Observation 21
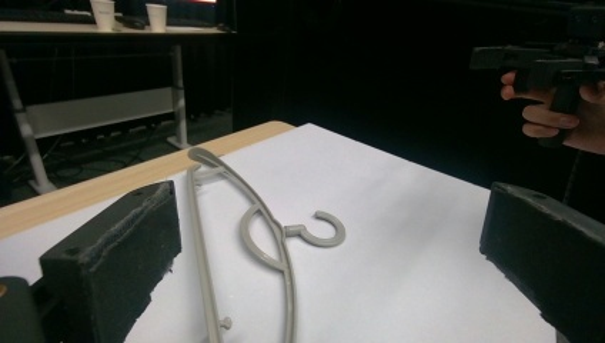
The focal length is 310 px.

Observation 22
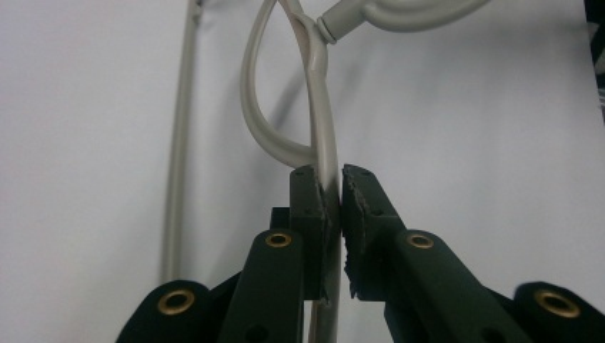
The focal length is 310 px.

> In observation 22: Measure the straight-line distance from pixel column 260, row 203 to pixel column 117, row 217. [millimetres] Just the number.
78
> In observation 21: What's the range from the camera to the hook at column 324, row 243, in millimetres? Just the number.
383
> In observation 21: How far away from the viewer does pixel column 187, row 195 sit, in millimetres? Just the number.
439
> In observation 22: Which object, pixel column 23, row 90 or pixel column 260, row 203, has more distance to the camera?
pixel column 23, row 90
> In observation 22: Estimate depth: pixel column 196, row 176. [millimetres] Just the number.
182
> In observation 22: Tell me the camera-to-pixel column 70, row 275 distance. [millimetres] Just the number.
152
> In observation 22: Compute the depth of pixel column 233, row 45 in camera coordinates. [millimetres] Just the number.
240
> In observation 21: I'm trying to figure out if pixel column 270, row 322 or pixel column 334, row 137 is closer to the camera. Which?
pixel column 270, row 322
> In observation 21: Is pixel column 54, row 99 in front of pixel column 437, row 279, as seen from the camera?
No.
